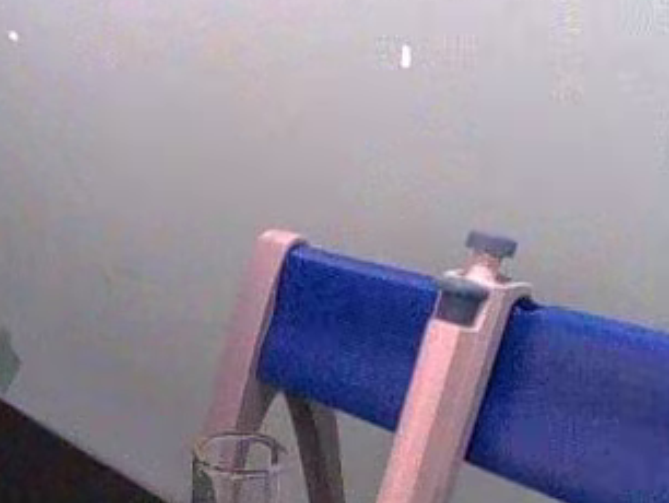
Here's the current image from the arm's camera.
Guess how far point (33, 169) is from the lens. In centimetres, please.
77.7
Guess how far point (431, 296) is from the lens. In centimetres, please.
37.1
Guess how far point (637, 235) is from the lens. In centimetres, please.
42.8
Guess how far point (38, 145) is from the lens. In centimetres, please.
76.5
